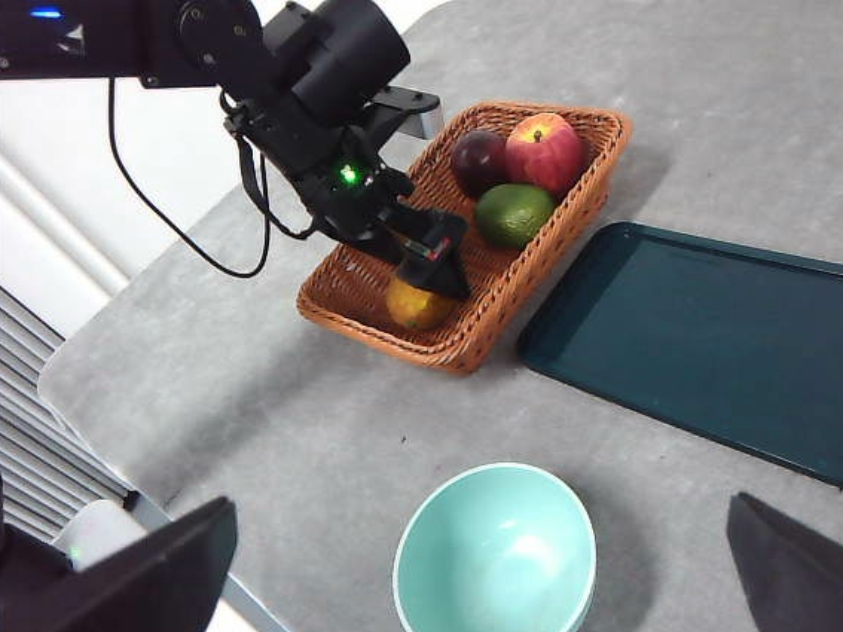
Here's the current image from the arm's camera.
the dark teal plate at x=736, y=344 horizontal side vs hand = right
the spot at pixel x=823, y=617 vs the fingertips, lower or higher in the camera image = lower
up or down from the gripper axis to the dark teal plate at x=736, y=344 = down
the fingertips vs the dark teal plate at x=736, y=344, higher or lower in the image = lower
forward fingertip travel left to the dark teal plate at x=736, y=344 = 33.6 cm
